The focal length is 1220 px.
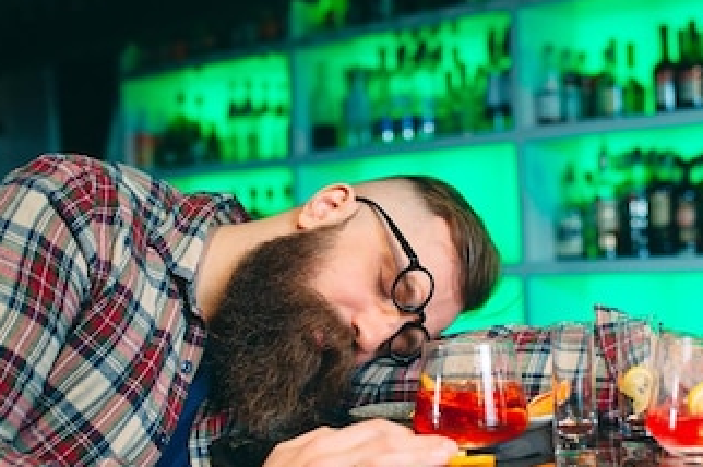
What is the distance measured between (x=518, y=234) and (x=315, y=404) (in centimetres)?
245

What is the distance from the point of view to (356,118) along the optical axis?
4.19 metres

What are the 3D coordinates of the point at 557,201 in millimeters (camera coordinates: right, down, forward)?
(616, -95, 3621)

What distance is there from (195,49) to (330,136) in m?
0.80

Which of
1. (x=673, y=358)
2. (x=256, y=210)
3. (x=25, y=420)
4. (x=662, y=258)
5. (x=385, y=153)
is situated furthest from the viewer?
(x=256, y=210)

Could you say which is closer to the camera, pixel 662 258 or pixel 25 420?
pixel 25 420

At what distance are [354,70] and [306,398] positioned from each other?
2.75m

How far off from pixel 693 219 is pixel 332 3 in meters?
1.63

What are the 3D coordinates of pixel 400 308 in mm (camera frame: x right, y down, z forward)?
(63, 96, 1557)

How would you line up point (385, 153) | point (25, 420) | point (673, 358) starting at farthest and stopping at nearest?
point (385, 153) > point (25, 420) > point (673, 358)

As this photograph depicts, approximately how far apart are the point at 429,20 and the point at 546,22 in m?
0.37

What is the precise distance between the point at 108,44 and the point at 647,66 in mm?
1778

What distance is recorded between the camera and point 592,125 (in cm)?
334

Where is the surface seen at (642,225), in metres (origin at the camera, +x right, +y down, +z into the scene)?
(0.81, -0.02, 3.36)

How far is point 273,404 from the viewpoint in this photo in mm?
1507

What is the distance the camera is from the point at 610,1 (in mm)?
3462

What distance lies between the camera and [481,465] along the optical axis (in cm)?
122

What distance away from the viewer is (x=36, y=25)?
394 centimetres

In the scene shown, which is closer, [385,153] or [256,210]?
[385,153]

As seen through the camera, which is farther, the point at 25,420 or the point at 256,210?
the point at 256,210

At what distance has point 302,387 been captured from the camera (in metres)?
1.55

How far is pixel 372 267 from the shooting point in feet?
5.12

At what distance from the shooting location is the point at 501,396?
4.12ft
